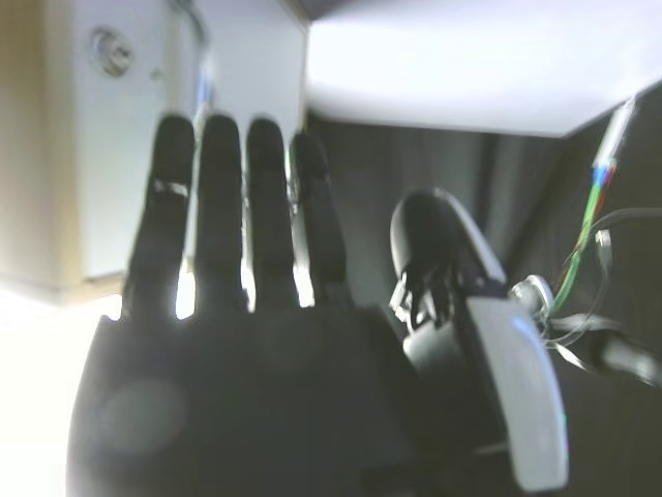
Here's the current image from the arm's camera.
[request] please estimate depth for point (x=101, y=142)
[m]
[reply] Approximately 0.174m
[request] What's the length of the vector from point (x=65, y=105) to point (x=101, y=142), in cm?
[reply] Approximately 2.4cm
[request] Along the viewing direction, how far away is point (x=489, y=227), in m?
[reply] Approximately 0.852m
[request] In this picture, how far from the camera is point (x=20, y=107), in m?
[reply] Approximately 0.152m
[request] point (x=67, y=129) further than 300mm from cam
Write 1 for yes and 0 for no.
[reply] 0
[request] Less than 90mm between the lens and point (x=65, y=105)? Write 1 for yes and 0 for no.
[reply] 0
